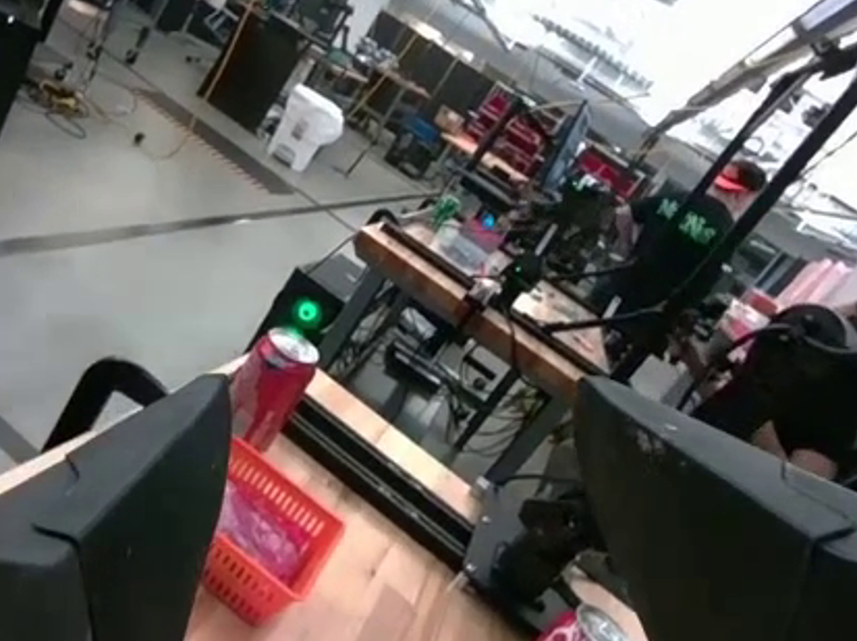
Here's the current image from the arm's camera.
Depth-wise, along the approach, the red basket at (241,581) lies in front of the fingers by 0.293 m.
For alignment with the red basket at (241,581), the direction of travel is left.
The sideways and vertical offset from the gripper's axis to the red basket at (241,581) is 0.090 m to the left and 0.311 m down.
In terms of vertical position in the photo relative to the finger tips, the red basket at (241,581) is further down.
